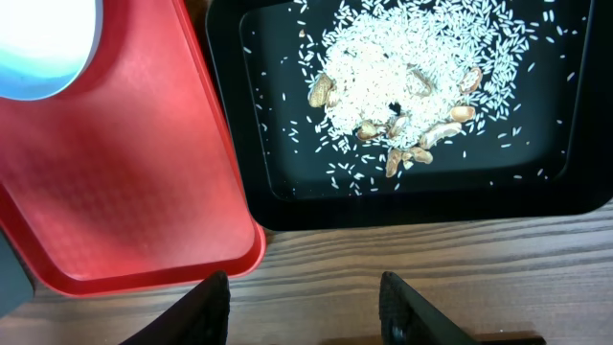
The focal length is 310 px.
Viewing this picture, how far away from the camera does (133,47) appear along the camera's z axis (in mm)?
262

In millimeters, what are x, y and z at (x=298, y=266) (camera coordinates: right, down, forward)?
(-5, 98, 321)

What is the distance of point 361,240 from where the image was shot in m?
0.299

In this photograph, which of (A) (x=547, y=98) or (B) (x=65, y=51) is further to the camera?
(B) (x=65, y=51)

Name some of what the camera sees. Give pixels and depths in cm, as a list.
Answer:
- rice crumbs [402,78]: 23.4 cm
- black tray [575,182]: 24.2 cm

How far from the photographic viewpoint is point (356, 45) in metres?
0.233

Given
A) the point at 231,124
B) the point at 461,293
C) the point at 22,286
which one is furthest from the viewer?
the point at 22,286

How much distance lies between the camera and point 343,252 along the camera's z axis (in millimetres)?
307

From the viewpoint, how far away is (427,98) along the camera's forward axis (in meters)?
0.237

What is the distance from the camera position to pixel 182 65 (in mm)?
262

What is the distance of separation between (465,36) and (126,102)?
0.285m

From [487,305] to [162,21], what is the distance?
1.293 feet

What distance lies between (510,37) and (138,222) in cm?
37.2

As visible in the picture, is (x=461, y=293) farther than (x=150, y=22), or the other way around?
(x=461, y=293)

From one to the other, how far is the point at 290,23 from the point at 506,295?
31.6 centimetres

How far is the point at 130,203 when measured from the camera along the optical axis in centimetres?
32.2

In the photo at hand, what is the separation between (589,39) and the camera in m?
0.211

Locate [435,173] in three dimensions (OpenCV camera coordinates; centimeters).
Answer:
(11.1, 0.2, 26.1)
